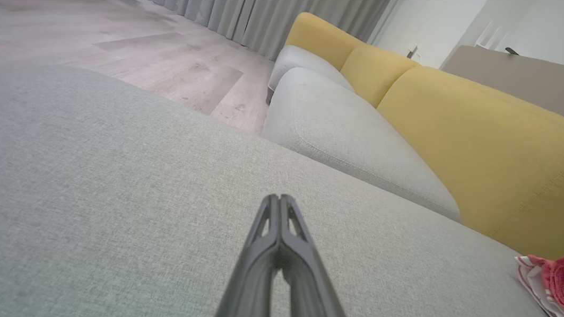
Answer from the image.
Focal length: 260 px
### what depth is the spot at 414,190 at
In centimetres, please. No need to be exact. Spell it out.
Sixty-six centimetres.

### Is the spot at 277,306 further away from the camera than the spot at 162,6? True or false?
False.

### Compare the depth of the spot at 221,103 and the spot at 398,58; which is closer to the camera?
The spot at 221,103.

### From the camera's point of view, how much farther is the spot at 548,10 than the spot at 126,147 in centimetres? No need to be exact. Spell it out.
One hundred twenty-one centimetres.

